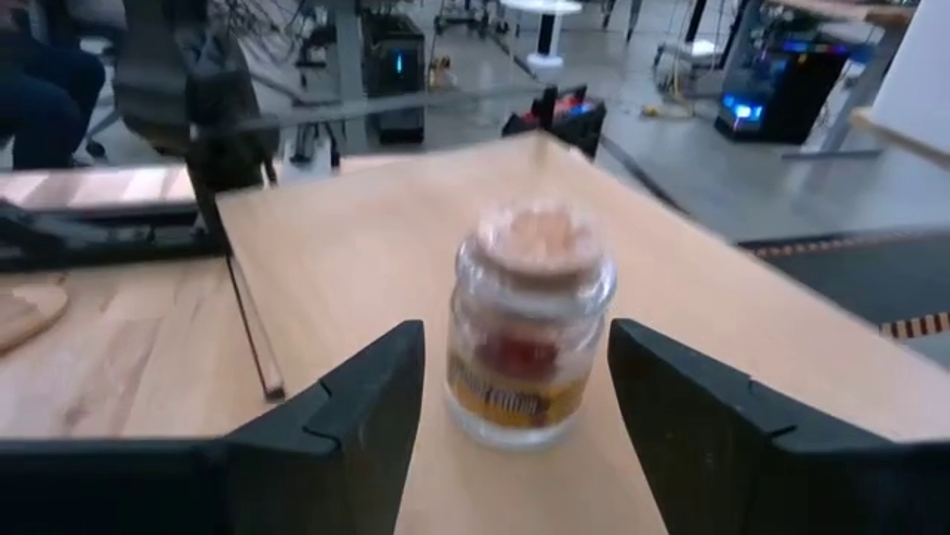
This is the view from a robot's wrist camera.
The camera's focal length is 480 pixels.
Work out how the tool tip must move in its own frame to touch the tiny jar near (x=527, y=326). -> Head 0.0 in right, 0.4 in up and 0.3 in back.
